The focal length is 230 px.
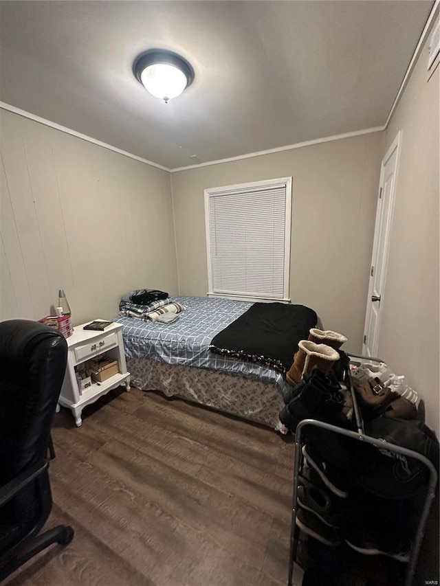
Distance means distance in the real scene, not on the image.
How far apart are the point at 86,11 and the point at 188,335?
6.68 ft

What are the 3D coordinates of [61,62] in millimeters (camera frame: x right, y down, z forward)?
(-938, -1364, 1387)

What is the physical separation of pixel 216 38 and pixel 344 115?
141 cm

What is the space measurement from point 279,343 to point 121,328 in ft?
4.84

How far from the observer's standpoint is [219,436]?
1.80 metres

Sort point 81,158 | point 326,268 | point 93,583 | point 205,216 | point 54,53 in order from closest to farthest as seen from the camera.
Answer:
1. point 93,583
2. point 54,53
3. point 81,158
4. point 326,268
5. point 205,216

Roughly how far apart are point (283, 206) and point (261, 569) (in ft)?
9.89

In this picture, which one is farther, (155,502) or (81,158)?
(81,158)

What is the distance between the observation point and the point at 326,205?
2682 mm

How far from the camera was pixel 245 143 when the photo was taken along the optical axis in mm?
2580

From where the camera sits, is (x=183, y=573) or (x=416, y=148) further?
(x=416, y=148)

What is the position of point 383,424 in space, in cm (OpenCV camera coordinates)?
(59, 48, 84)

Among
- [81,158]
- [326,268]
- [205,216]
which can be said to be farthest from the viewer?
[205,216]

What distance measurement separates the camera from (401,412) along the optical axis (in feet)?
3.02

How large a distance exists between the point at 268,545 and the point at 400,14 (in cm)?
267

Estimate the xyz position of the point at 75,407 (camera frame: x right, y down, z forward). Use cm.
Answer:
(-116, 92, 187)

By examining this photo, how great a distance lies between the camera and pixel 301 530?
98 centimetres

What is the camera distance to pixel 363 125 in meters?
2.27

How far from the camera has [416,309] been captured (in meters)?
1.14

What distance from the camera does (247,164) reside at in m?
2.96

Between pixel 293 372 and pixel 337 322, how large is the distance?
1871mm

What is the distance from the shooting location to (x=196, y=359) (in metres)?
2.05

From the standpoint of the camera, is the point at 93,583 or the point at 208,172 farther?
the point at 208,172
